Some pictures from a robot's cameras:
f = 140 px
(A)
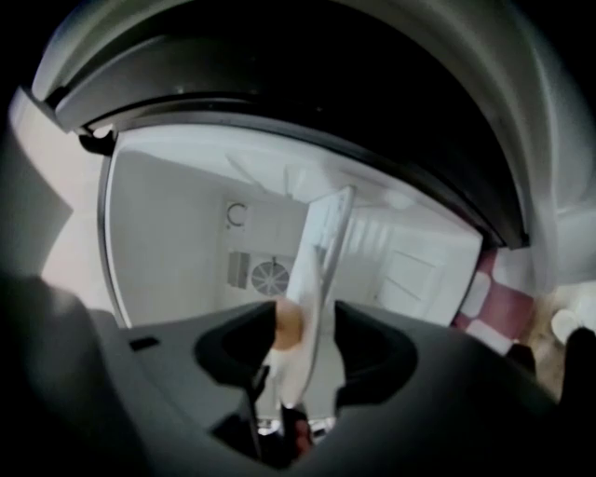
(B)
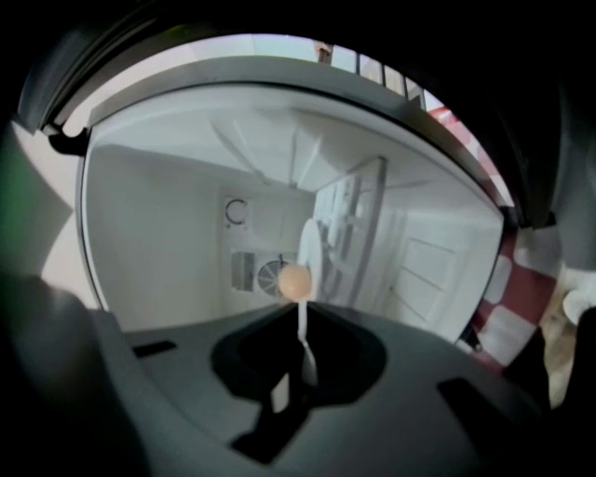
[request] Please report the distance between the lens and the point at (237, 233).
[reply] 24.7 centimeters.
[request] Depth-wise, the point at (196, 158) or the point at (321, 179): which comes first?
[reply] The point at (196, 158).
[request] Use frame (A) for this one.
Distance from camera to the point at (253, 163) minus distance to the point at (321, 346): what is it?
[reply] -22.1 centimeters.
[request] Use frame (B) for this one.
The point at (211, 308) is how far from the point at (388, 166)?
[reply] 34.4 centimeters.
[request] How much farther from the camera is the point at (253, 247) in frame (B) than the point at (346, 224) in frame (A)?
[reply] 15.8 centimeters.
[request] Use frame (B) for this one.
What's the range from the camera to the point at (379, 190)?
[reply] 6.8 centimeters.
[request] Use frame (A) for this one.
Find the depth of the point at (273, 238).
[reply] 27.9 centimeters.
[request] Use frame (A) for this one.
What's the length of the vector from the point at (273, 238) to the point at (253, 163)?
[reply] 19.9 centimeters.
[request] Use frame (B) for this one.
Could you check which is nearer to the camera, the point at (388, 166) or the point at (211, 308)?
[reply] The point at (388, 166).
